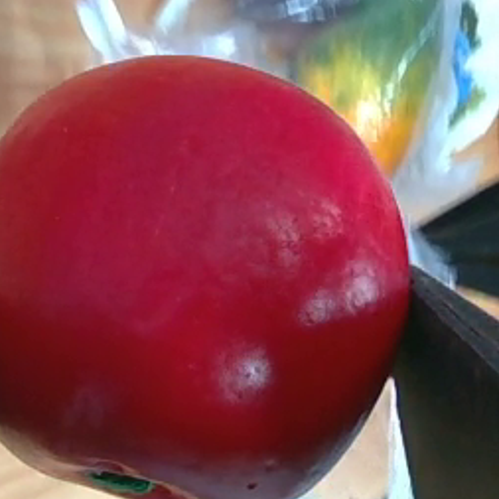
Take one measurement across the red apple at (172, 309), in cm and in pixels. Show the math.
Actual span ≈ 6.9 cm
Opposite edges: (120, 493), (242, 68)
Span in pixels = √((242 − 120)² + (493 − 68)²) = 442 px
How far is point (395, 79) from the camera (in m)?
0.34
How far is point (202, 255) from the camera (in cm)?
10.2
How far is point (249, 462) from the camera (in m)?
0.11
